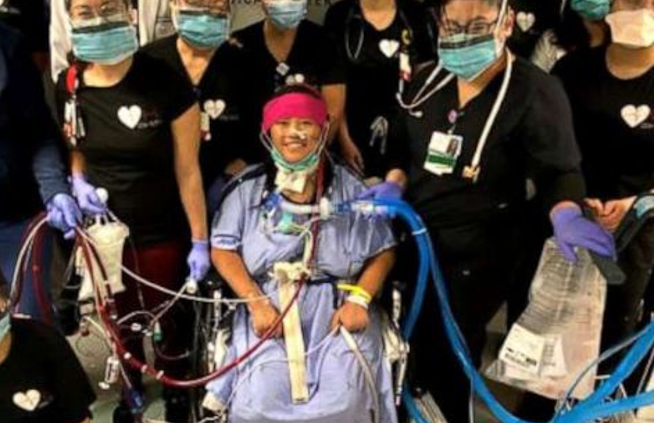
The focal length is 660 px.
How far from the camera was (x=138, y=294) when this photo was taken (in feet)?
7.06

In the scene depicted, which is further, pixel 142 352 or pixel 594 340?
pixel 142 352

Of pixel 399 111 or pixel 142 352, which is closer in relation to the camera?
pixel 399 111

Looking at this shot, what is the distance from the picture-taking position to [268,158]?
2.13 metres

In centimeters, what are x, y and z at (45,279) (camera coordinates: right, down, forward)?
(-95, 23, 212)

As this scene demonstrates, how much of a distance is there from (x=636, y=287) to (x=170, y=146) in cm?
151

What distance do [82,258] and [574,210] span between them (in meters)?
1.38

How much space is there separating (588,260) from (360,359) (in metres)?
0.65

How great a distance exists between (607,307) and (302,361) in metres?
1.06

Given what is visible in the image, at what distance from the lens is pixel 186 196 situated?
203 centimetres

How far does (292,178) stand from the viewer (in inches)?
72.7

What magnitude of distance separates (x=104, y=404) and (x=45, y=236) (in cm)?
85

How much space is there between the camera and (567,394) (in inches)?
68.4

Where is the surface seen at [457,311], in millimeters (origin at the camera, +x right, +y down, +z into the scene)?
(392, 310, 2038)

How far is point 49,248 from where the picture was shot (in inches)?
83.0

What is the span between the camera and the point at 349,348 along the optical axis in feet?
6.01

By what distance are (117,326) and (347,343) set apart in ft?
2.53

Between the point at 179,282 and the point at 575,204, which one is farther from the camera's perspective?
the point at 179,282

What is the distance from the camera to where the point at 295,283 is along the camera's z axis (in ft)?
6.18

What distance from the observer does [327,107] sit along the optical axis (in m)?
2.06

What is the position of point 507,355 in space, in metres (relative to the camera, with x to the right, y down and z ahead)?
(0.48, 0.39, 1.78)
